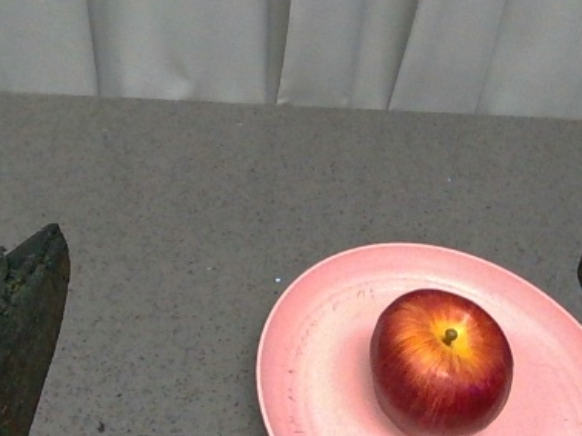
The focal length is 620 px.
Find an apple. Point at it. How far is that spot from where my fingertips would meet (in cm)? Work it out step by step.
Where the fingertips would meet: pixel (324, 248), depth ~ 10.2 cm
Apple: pixel (441, 362), depth ~ 33.4 cm
Forward = object depth - fingertip depth = 33.4 - 10.2 = 23.2 cm
Right of the fingertips ~ 8.7 cm
Down from the fingertips ~ 10.5 cm
Straight-line distance = sqrt(forward**2 + right**2 + down**2) = sqrt(23.2**2 + 8.7**2 + 10.5**2) = 26.9 cm
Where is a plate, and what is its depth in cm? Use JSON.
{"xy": [310, 372], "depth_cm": 39.9}
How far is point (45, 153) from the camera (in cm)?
59.8
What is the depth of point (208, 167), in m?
0.59
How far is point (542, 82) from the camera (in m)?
0.69
